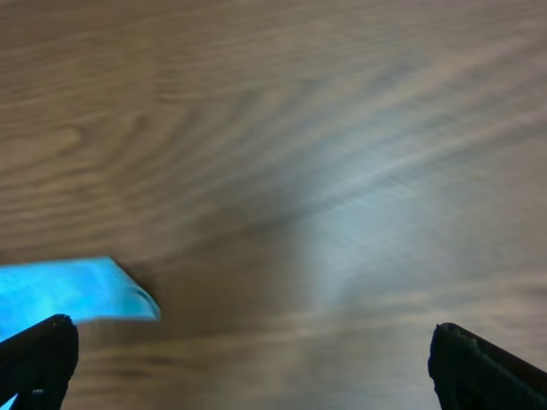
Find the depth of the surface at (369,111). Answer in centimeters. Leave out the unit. 19.9
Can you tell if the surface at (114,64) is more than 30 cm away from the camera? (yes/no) No.
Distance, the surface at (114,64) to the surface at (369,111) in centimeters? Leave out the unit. 14.6
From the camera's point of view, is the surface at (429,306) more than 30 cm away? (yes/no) No.
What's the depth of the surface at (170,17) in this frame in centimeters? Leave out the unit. 21.0
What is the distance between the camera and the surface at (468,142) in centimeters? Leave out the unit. 19.5
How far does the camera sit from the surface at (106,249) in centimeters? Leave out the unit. 19.5
